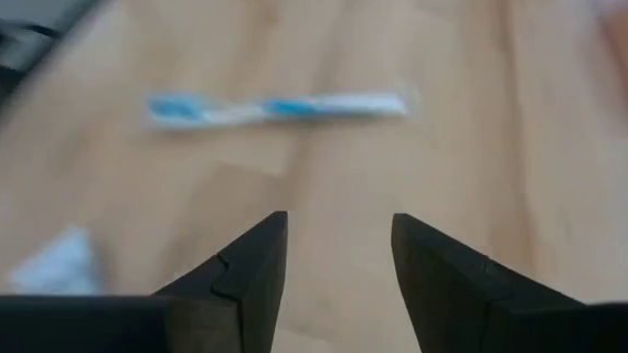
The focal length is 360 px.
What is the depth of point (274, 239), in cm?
8.4
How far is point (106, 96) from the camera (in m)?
0.240
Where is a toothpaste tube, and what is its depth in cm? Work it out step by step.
Position in the image: (179, 111)
Opposite edges: (149, 112), (407, 109)
Apparent size = sqrt((407 - 149)^2 + (112 - 109)^2) = 258 px
Physical size ≈ 16.1 cm
Distance = focal length * physical size / apparent size = 360 * 16.1 / 258 = 22.5 cm
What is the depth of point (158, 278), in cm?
17.7
